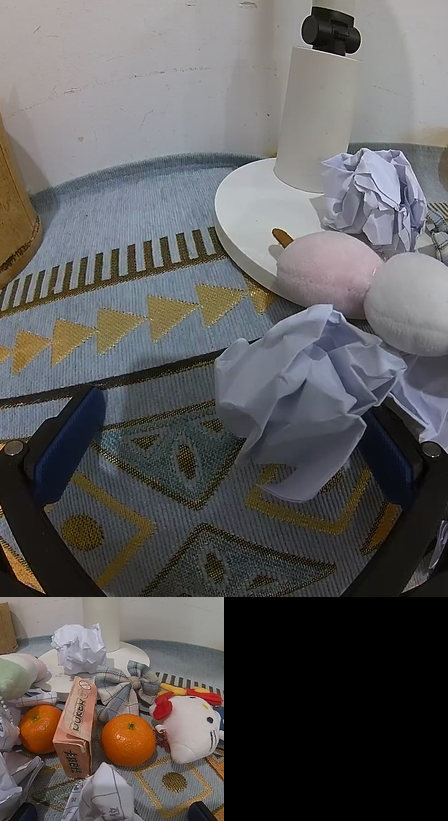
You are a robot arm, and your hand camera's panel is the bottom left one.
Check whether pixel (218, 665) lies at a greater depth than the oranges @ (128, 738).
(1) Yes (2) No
1
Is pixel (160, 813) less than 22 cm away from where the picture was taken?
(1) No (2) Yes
2
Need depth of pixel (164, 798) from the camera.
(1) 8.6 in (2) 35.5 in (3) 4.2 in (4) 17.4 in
3
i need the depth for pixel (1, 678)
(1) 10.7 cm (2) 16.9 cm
1
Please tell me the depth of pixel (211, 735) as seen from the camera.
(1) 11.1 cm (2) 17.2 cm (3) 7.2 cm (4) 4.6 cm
1
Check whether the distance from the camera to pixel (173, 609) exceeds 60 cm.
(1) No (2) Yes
1
